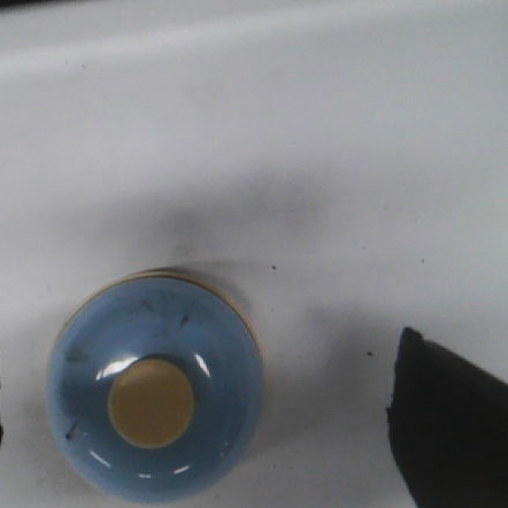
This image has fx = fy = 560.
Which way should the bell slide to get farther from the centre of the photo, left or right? Left.
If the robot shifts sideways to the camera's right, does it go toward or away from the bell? Away from.
